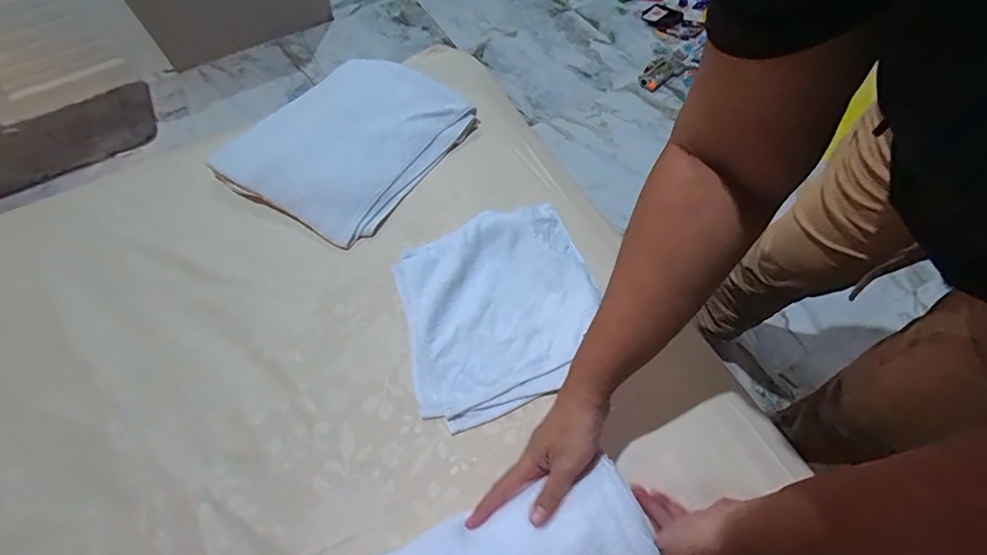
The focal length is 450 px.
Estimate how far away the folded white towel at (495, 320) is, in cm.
58.3
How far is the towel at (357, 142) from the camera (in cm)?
73.6
